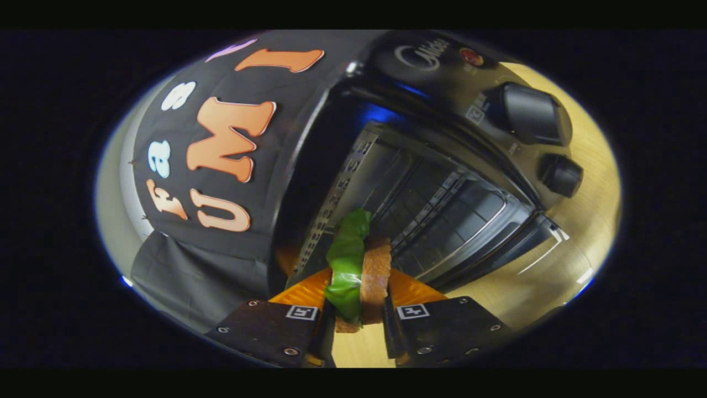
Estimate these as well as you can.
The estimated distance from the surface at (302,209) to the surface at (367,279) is 2 in.
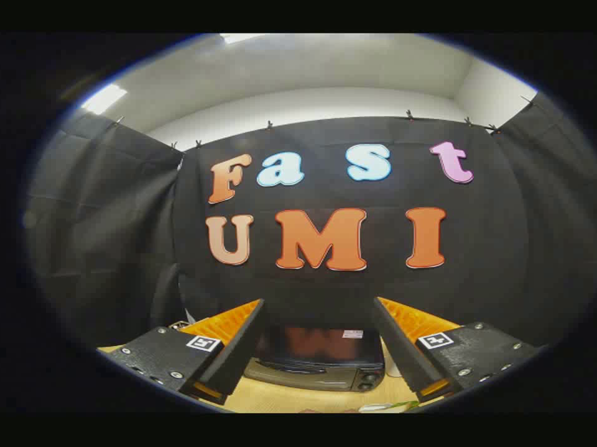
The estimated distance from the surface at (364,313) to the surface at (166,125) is 113 in.
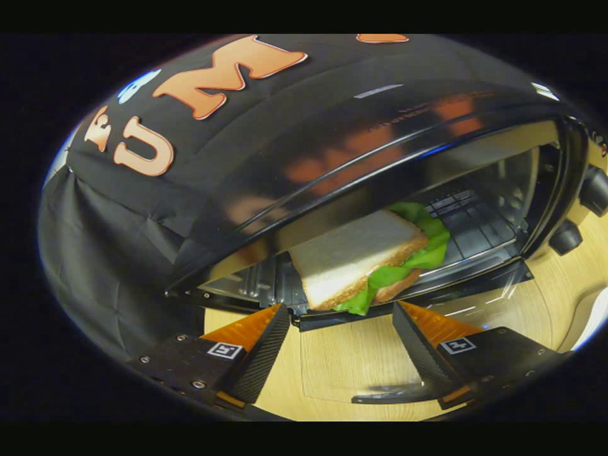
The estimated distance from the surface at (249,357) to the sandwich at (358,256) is 4 in.
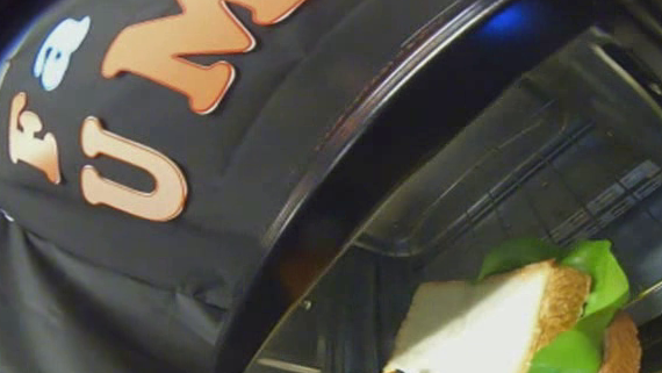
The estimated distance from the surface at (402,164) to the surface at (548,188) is 8 in.
